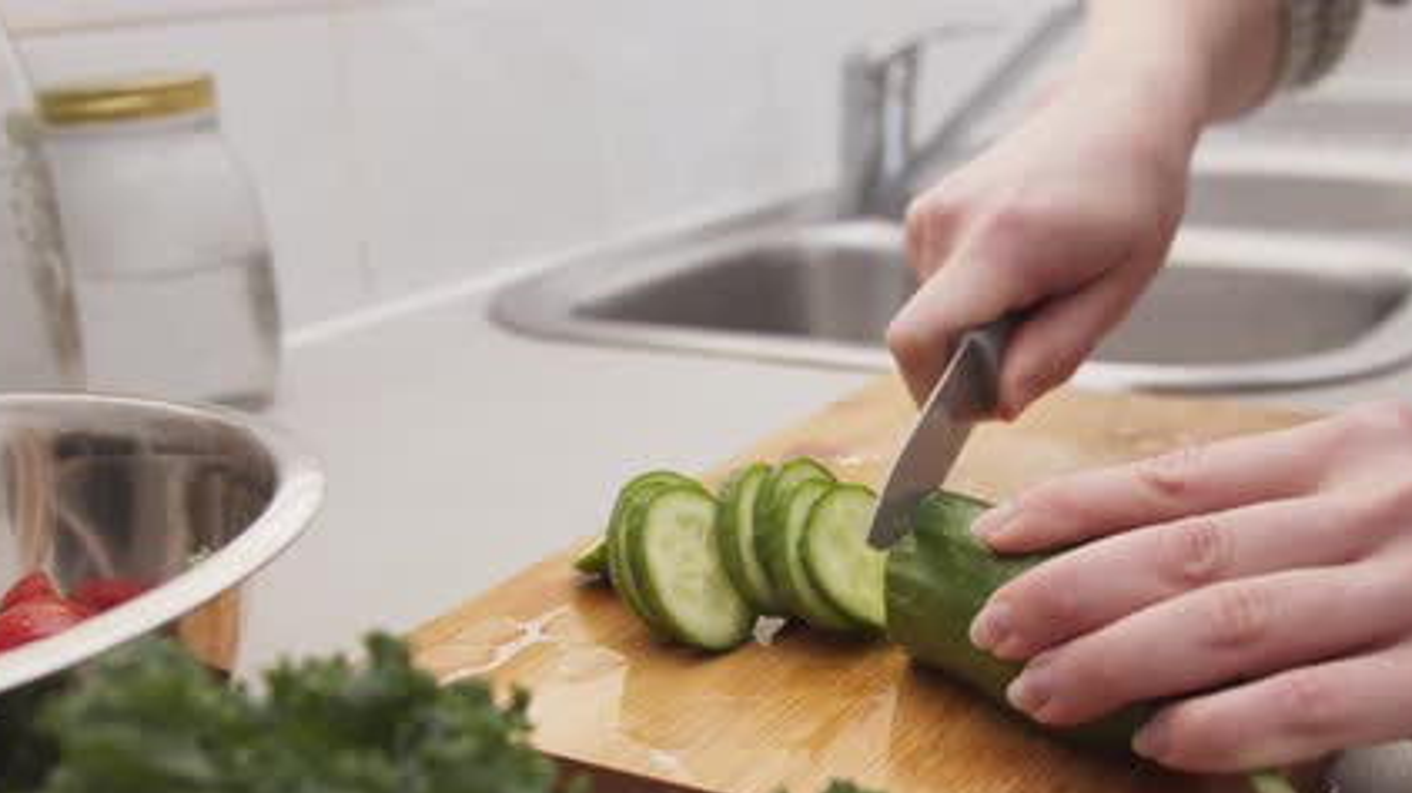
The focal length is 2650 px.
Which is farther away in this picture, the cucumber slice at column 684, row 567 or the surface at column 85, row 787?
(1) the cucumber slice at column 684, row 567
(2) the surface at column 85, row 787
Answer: (1)
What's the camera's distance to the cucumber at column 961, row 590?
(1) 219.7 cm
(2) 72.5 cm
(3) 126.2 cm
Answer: (2)
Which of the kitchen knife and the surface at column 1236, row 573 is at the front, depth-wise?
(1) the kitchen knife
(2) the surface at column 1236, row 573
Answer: (2)
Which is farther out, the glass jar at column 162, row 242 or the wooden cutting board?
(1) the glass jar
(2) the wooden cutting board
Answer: (1)
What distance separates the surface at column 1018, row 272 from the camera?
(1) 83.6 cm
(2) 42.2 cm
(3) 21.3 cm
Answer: (1)
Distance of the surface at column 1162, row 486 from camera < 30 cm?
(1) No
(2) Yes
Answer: (1)
